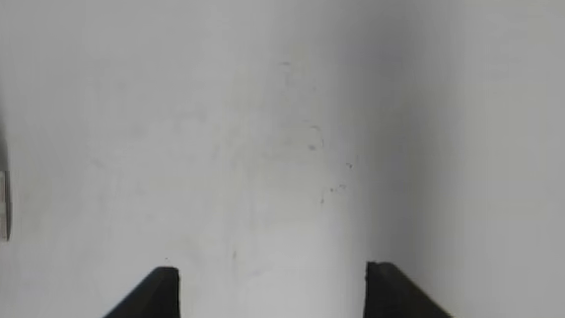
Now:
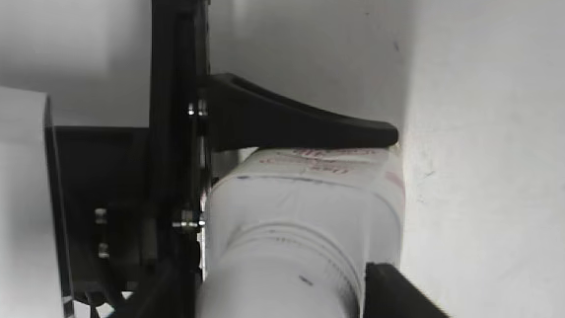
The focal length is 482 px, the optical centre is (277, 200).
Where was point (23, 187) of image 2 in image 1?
out of view
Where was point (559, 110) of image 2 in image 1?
[83, 151]
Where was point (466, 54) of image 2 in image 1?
[31, 126]
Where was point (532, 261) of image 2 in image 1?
[94, 244]
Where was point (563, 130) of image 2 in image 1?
[88, 162]
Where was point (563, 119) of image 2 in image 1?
[86, 156]
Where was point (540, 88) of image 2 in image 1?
[71, 141]
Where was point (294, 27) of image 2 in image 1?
out of view
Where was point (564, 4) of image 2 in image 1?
[70, 98]
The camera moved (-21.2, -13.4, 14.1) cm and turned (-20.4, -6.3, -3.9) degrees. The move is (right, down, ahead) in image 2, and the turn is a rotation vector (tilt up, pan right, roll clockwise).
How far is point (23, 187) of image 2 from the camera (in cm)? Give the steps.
Same point in image 1: out of view, so can't triangulate
Depth ≈ 10.1 cm
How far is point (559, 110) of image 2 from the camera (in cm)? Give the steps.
Same point in image 1: (83, 151)
Lens distortion: small
Corrected for the turn = (83, 151) rotated by (20.4, 6.3, 3.9) degrees = (135, -44)
Disparity in x = 135 − 559 = -424 px
Pixels from centre = 135 − 277 = -142 px
Depth = (focal length × move right − pixels from centre × move ahead) / disparity = (482 × (-21.2) − (-142) × 14.1) / (-424) = (-10218.4 − (-2002.2)) / (-424) = -8216.2 / (-424) = 19.4 cm
